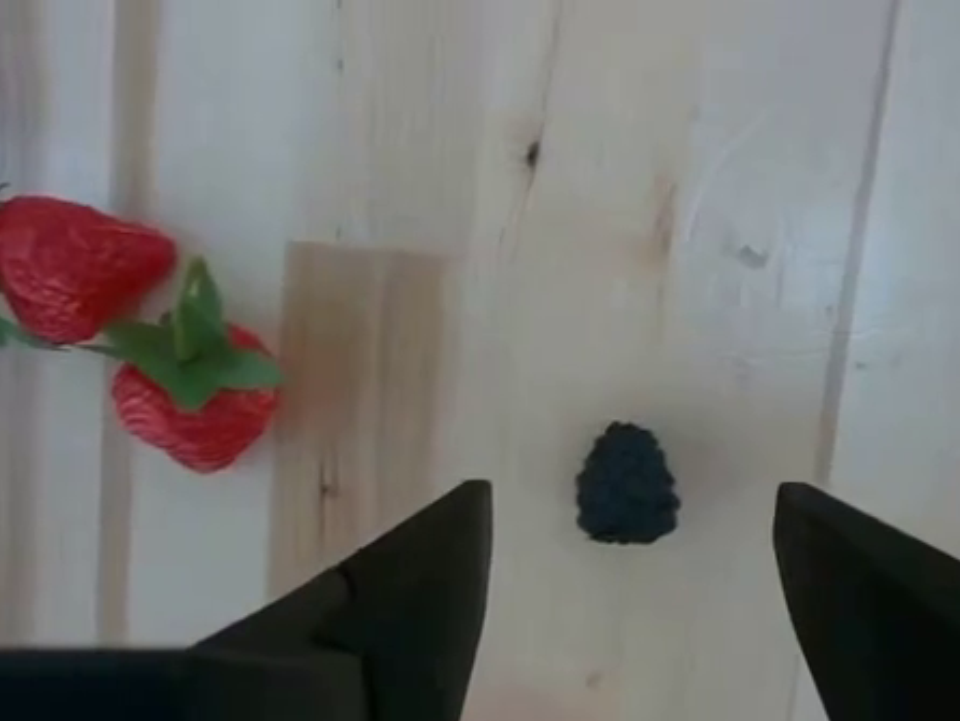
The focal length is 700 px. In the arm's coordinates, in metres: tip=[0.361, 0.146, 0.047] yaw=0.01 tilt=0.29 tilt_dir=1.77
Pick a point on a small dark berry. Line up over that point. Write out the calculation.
Small dark berry: at (629, 483)
Spot straight below the gripper: (632, 461)
Gap right in the image ~ 0.000 m
Gap up in the image ~ -0.005 m
Image right, in the arm's axes = (cos(yaw), sin(yaw)) = (cos(0.01), sin(0.01)) = (1.000, 0.010)
Image up, in the arm's axes = (-sin(yaw), cos(yaw)) = (-0.010, 1.000)
Move = gap right * image right + gap up * image up = 0.000 * (1.000, 0.010) + (-0.005) * (-0.010, 1.000) = (0.000, -0.005) m
New position = tip + move = (0.361, 0.146) + (0.000, -0.005) = (0.361, 0.141) m
Length of the move = sqrt(0.000**2 + (-0.005)**2) = 0.005 m
Already lined up (within 0.02 m)? 0.005 < 0.02, so yes
